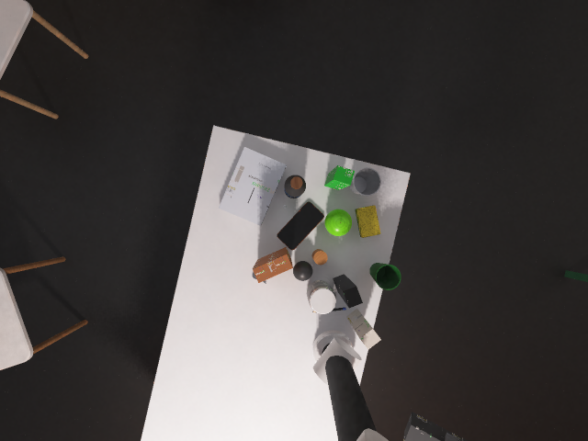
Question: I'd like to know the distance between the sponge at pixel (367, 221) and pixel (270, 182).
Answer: 1.1 ft.

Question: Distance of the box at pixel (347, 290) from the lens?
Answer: 3.0 ft.

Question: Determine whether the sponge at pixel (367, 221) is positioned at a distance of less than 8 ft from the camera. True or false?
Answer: True.

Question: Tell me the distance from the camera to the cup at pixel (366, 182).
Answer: 3.6 ft.

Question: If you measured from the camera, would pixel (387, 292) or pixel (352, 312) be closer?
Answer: Pixel (352, 312).

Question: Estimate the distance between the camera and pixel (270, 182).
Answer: 3.5 ft.

